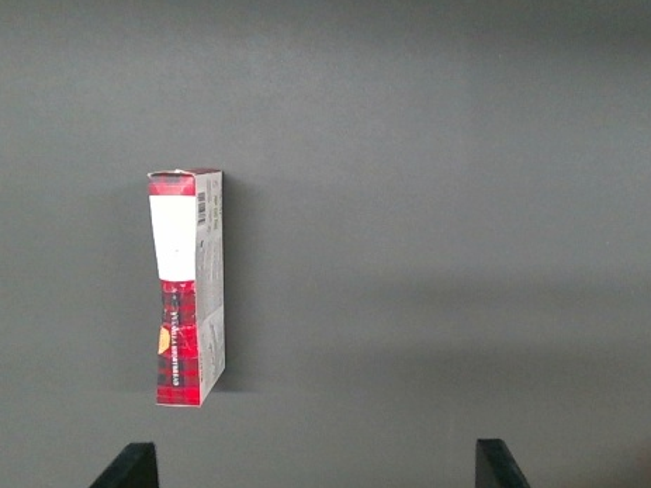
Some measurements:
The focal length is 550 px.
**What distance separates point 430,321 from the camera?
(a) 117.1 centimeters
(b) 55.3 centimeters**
(b) 55.3 centimeters

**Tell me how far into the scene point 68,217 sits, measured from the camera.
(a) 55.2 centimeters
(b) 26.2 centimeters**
(a) 55.2 centimeters

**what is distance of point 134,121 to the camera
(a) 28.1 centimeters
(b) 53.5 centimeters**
(b) 53.5 centimeters

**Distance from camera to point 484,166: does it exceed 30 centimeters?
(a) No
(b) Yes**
(b) Yes

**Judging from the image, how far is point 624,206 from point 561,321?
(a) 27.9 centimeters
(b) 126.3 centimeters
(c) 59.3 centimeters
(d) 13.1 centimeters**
(d) 13.1 centimeters

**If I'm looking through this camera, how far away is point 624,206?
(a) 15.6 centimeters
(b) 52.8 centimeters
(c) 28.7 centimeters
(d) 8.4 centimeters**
(b) 52.8 centimeters

